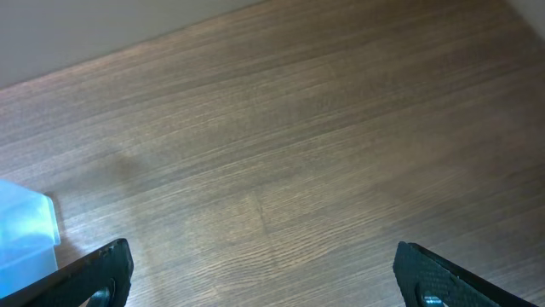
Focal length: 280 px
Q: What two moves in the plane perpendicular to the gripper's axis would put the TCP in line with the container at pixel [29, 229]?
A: Left: 10.7 inches and down: 5.3 inches
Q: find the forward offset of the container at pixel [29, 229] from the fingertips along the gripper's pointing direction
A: 6.7 inches
